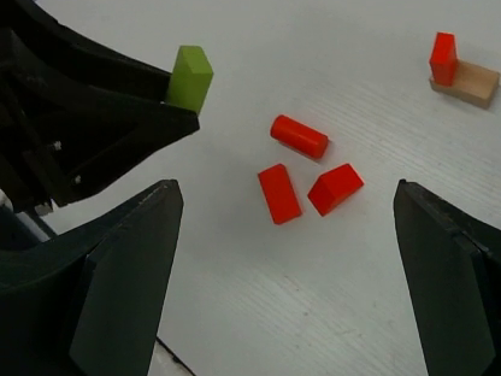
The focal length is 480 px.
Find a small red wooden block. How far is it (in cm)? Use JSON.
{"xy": [442, 57], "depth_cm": 34.2}
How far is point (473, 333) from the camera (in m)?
0.08
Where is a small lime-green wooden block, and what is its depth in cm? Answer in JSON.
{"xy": [190, 75], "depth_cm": 26.2}
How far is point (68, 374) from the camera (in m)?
0.08
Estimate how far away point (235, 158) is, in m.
0.47
